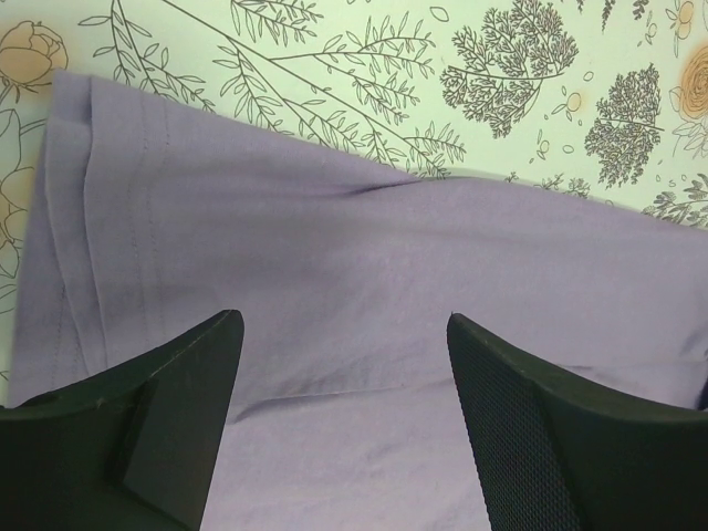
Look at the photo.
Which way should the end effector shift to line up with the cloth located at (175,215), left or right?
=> Left
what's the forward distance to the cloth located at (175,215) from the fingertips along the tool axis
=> 0.033 m
